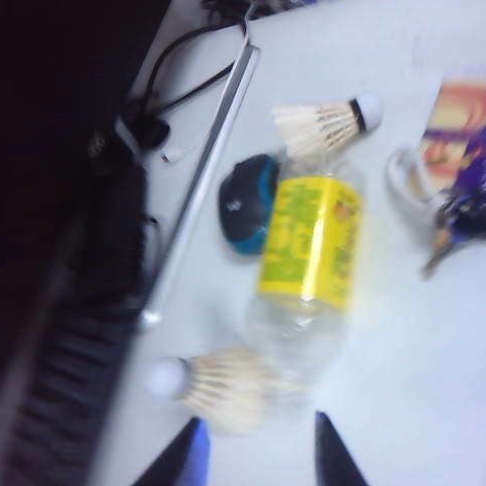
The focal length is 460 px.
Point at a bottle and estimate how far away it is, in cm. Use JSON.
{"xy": [296, 313], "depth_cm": 29.1}
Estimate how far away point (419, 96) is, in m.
0.371
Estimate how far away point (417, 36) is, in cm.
39.9
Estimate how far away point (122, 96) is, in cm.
43.1
